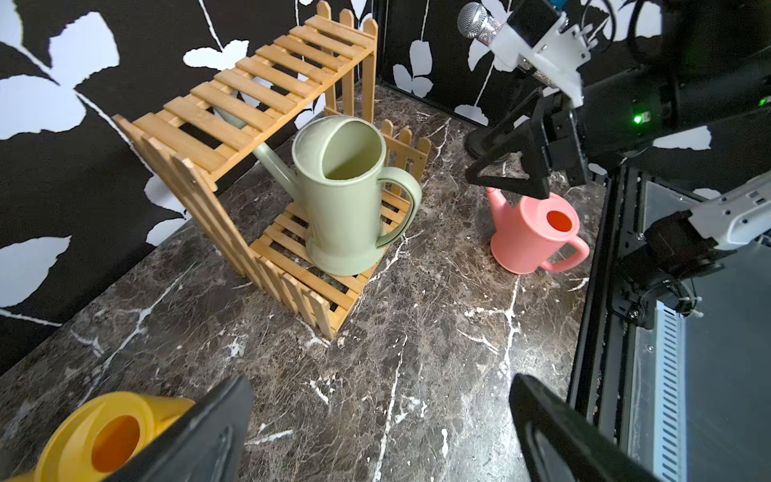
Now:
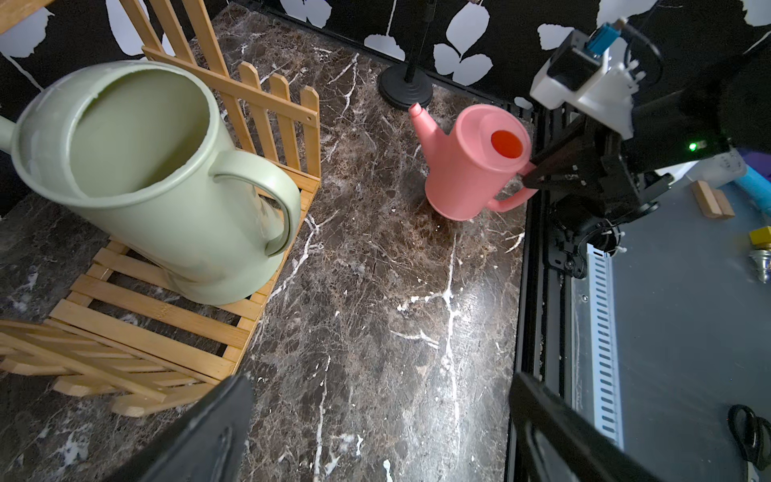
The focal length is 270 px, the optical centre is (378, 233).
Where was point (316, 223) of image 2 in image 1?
[406, 236]
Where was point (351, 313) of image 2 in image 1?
[426, 308]
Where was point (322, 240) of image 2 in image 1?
[409, 249]
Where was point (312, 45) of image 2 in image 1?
[415, 109]
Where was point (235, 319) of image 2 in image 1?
[345, 289]
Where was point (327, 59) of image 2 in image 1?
[426, 120]
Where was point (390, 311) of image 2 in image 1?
[458, 315]
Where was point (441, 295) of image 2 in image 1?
[504, 312]
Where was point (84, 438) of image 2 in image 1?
[243, 343]
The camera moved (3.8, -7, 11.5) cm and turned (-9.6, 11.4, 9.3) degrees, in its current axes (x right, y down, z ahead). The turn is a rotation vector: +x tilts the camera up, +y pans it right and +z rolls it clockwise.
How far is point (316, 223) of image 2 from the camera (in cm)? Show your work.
In image 1: (406, 236)
Lens distortion: small
Without the rotation = (406, 236) rotated by (9.6, -11.4, -9.3) degrees = (349, 190)
Parallax in x = 349 − 316 = 33 px
Pixels from centre = 349 − 378 = -29 px
Depth = (focal length × move right − pixels from centre × move ahead) / parallax = (270 × 3.8 − (-29) × 11.5) / 33 = (1026 − (-333.5)) / 33 = 1359.5 / 33 = 41.2 cm
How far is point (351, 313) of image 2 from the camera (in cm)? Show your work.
In image 1: (426, 308)
Lens distortion: small
Without the rotation = (426, 308) rotated by (9.6, -11.4, -9.3) degrees = (379, 256)
Parallax in y = 256 − 313 = -57 px
Pixels from centre = 256 − 233 = 23 px
Depth = (focal length × move down − pixels from centre × move ahead) / parallax = (270 × (-7) − 23 × 11.5) / (-57) = (-1890 − 264.5) / (-57) = -2154.5 / (-57) = 37.8 cm
